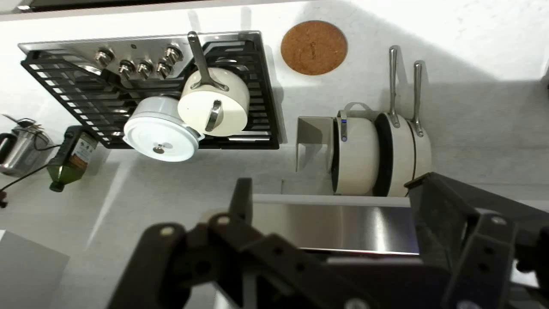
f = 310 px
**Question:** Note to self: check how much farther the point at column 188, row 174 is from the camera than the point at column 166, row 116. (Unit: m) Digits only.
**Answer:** 0.3

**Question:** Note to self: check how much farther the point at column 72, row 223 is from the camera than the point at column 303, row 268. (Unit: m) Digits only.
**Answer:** 1.2

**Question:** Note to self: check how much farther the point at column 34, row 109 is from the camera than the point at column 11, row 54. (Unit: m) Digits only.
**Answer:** 0.2

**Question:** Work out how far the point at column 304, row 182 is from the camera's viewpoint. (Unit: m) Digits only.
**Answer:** 1.2

